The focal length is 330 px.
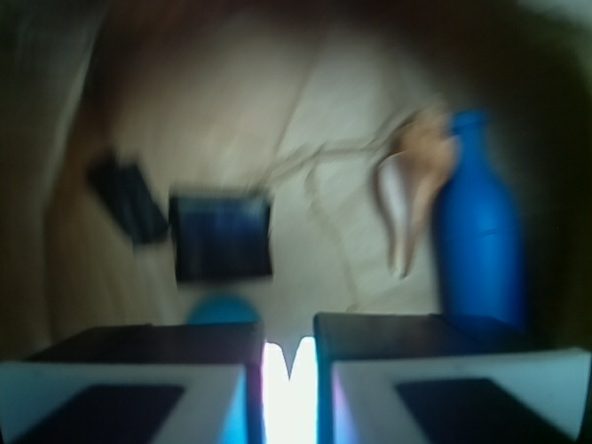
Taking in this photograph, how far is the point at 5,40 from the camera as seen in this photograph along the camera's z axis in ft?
0.535

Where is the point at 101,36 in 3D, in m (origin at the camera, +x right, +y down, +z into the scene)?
(-0.107, -0.103, 0.167)

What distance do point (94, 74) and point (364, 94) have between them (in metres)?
0.147

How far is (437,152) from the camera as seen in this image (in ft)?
0.486

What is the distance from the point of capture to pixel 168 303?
0.173m

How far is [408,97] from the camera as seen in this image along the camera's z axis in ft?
0.569

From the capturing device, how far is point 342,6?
6.78 inches

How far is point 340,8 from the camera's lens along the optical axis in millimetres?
172

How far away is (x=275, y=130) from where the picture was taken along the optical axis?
0.173 m

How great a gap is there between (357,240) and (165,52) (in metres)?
0.144

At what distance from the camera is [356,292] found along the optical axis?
7.00 inches

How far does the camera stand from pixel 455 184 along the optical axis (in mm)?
154

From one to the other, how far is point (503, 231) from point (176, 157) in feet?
0.535

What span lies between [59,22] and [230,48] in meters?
0.101

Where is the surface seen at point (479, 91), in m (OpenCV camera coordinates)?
(0.090, -0.064, 0.159)

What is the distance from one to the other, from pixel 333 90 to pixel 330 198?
0.187ft

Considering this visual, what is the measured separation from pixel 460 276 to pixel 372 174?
66 mm

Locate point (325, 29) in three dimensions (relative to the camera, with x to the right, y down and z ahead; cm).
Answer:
(1.6, -10.3, 17.2)
